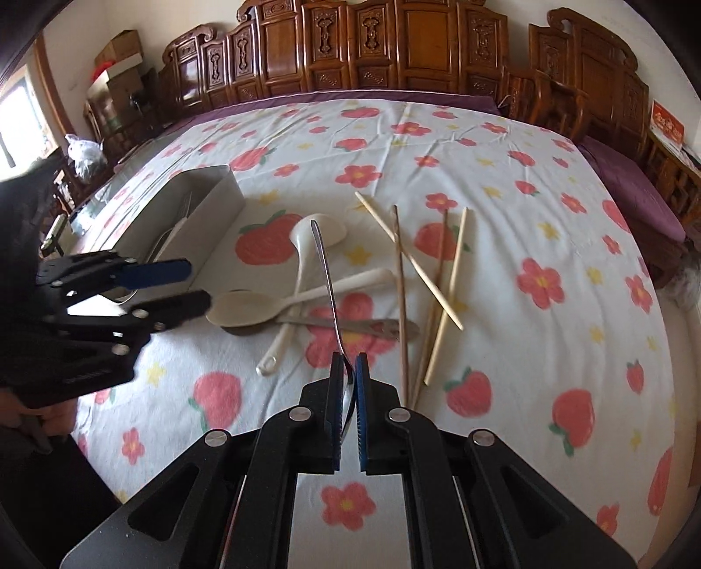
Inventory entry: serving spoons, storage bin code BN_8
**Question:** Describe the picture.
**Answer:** Black gripper jaws hold a thin metal utensil over a table with a strawberry-and-flower cloth, where spoons, chopsticks and a grey box lie in front of carved wooden seating.

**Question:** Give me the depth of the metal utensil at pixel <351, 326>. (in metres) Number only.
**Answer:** 0.203

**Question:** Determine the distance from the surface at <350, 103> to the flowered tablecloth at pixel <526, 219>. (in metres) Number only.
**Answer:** 0.475

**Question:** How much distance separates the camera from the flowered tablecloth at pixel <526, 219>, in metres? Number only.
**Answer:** 0.249

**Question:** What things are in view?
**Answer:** Spoons, chopsticks, a grey box, a patterned tablecloth, black grippers, carved wooden seating

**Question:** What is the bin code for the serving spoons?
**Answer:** The bin code for the serving spoons is BN_8.

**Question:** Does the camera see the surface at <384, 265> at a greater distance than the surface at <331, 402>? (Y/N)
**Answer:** Y

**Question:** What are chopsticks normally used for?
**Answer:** They are used for picking up and eating food.

